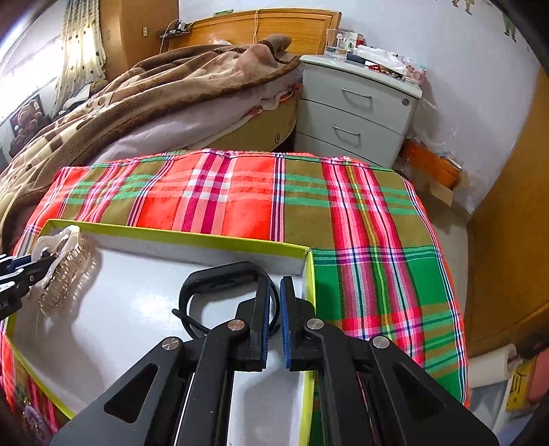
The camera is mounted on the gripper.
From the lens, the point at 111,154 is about 33 centimeters away.
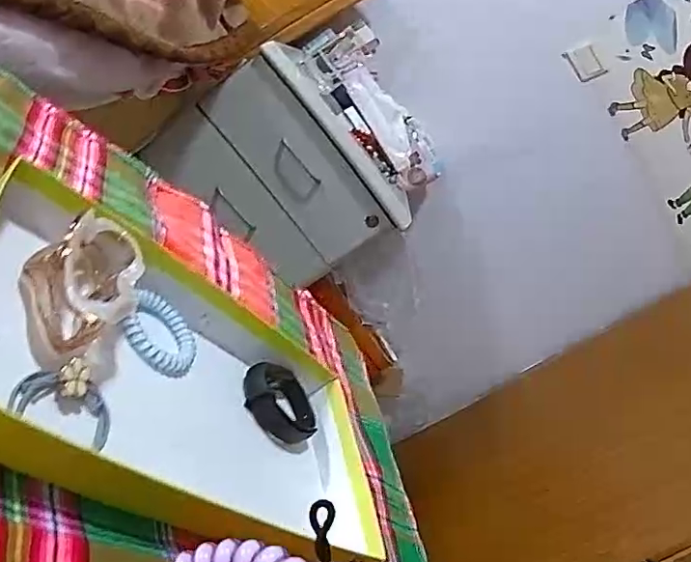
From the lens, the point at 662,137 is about 139 centimeters away.
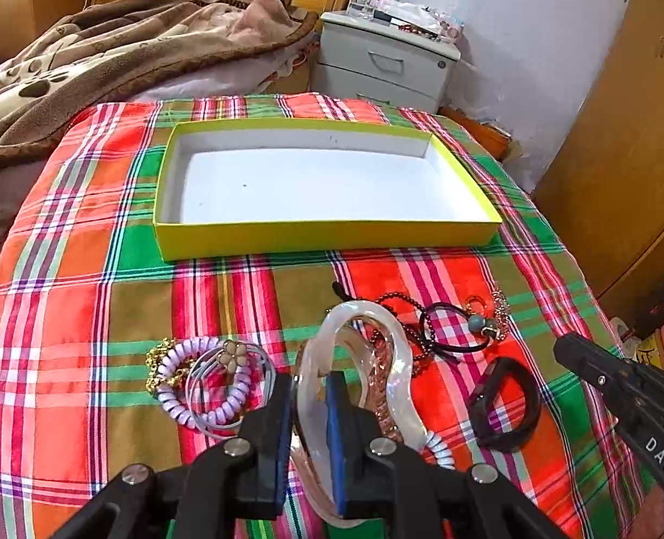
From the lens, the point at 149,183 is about 26 centimeters away.
